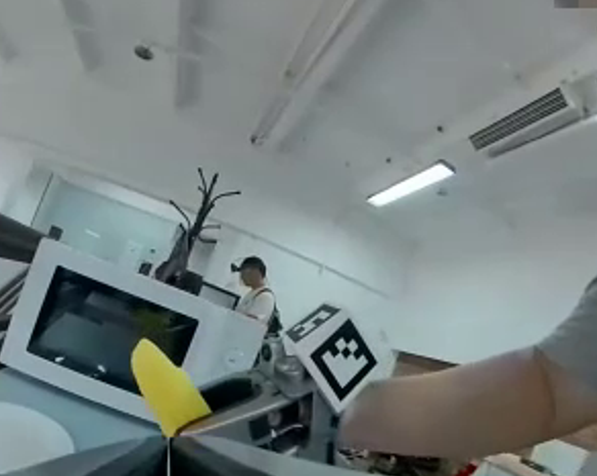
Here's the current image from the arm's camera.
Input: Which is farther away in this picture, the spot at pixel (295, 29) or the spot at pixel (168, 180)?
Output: the spot at pixel (168, 180)
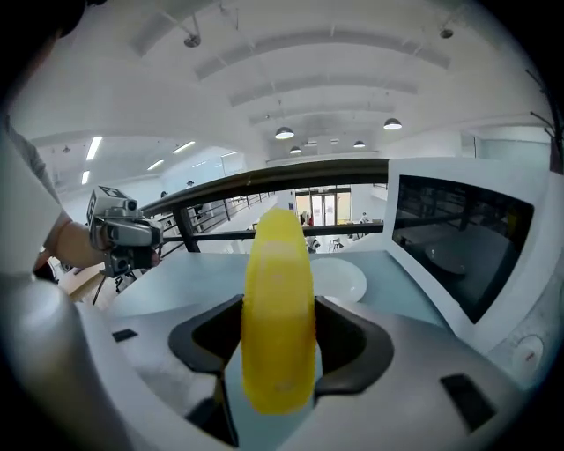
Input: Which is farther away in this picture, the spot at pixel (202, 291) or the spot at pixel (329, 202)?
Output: the spot at pixel (329, 202)
